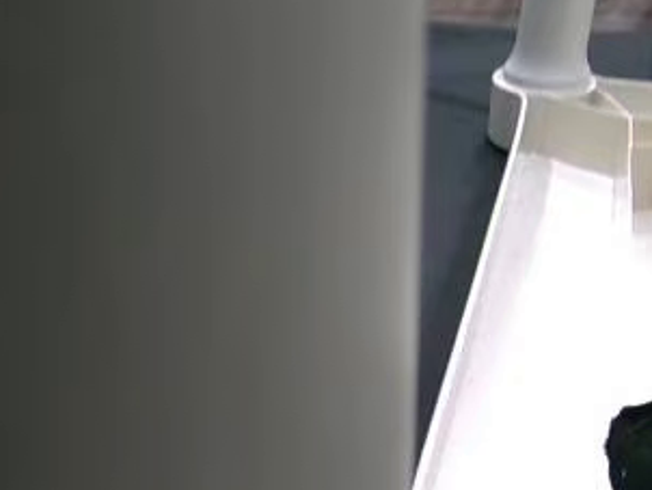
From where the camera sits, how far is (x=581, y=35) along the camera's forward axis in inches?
18.84

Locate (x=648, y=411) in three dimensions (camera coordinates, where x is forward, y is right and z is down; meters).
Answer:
(0.096, 0.035, 0.018)

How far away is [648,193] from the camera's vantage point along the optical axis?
1.318ft

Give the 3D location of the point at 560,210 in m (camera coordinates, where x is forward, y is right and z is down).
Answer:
(0.391, 0.102, -0.014)

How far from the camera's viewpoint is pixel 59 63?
0.045m

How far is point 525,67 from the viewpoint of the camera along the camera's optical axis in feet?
1.605

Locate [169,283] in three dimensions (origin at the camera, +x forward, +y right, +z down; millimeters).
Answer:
(51, -9, 2)

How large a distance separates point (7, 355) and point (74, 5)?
0.065 ft

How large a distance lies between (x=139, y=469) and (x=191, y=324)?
0.010 meters

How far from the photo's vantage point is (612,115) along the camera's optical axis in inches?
17.20

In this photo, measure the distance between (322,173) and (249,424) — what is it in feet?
0.059

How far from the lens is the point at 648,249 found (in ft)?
1.189

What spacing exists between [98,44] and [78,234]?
10 mm

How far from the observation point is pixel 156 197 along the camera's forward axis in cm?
5.0

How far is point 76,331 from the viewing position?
0.049 m

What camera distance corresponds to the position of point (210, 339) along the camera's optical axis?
0.054 m
